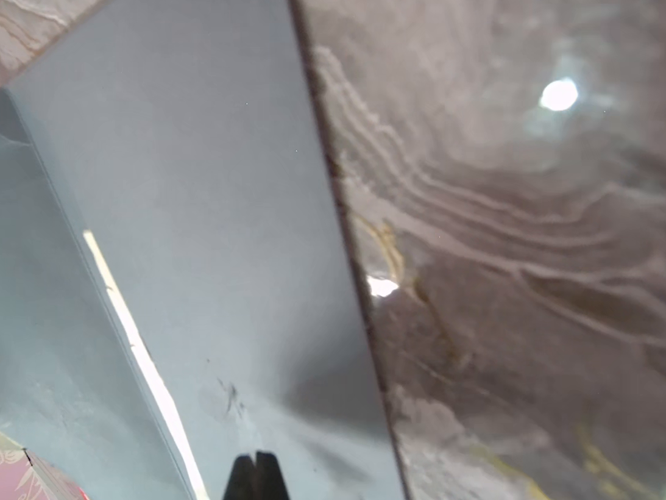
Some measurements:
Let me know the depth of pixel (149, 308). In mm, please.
124 millimeters

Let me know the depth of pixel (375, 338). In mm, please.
85 millimeters

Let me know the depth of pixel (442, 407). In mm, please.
84 millimeters

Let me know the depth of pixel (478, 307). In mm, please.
71 millimeters

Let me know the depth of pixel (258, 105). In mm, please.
73 millimeters

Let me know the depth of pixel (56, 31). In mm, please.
94 millimeters

